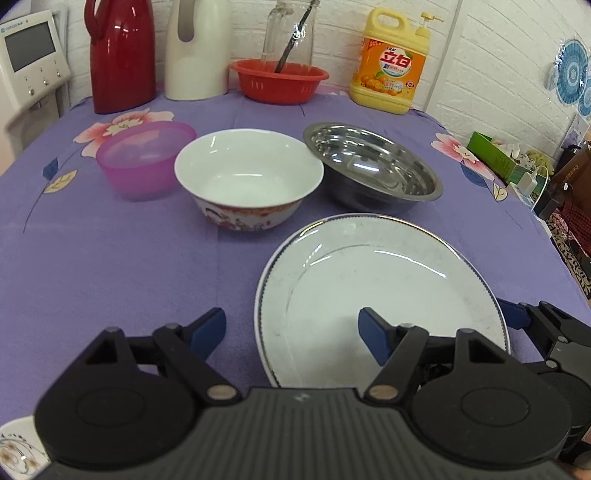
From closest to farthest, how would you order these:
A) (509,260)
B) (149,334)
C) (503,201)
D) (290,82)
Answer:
(149,334)
(509,260)
(503,201)
(290,82)

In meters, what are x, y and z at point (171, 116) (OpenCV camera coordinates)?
(-0.207, -0.200, 0.358)

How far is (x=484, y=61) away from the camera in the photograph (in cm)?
54.8

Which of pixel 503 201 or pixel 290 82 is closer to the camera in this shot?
pixel 503 201

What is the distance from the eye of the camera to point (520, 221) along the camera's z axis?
32.9cm

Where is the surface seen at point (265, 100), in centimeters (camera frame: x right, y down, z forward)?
(-7.0, -25.8, 44.1)

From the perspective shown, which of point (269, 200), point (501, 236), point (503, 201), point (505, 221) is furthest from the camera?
point (503, 201)

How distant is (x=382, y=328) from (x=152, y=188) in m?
0.216

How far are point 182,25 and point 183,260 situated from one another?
382mm

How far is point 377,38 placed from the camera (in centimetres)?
43.1

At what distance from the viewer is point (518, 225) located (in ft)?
1.057

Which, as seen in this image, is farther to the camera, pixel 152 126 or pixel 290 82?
pixel 290 82

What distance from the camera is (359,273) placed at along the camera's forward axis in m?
0.198

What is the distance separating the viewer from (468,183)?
0.371m

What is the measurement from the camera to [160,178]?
210mm

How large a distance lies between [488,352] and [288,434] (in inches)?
2.69

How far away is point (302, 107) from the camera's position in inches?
18.05

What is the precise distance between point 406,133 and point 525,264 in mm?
321

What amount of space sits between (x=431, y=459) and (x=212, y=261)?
18.5 centimetres

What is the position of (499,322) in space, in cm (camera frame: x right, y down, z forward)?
(14.4, 5.7, 16.0)

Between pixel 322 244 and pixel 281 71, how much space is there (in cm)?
40.5

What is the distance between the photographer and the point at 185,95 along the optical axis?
16.24 inches
